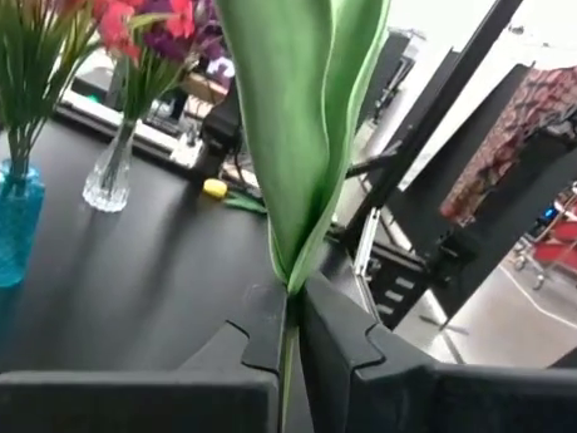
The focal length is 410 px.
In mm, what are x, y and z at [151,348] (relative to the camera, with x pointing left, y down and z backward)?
(154, 147, -440)

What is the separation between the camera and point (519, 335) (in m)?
3.370

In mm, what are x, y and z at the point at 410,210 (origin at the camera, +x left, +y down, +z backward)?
(-1056, -54, -3641)

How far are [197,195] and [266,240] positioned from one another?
0.164 m

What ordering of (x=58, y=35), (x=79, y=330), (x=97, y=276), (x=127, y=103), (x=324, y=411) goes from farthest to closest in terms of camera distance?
(x=127, y=103) → (x=97, y=276) → (x=79, y=330) → (x=58, y=35) → (x=324, y=411)

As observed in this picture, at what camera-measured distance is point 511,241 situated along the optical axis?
2.614 metres

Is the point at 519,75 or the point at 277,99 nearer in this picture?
the point at 277,99

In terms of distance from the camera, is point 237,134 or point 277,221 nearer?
point 277,221

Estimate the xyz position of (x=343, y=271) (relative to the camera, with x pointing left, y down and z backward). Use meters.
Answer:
(-0.107, 0.111, -0.824)

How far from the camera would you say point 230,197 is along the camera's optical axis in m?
0.849

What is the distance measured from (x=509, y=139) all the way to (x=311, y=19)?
3239 millimetres

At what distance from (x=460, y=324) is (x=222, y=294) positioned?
113.56 inches

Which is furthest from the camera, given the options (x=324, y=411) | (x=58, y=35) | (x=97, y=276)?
(x=97, y=276)

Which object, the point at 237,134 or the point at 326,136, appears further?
the point at 237,134

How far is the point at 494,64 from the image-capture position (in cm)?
338.5

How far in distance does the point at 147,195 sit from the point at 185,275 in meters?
0.206

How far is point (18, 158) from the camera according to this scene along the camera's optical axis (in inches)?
14.05

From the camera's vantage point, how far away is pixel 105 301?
46.2 centimetres

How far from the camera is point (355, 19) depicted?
96 millimetres

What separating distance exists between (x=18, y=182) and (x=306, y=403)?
40.0 cm

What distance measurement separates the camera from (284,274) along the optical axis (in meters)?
0.098

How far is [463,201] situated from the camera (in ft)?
10.079

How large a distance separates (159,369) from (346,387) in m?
0.413
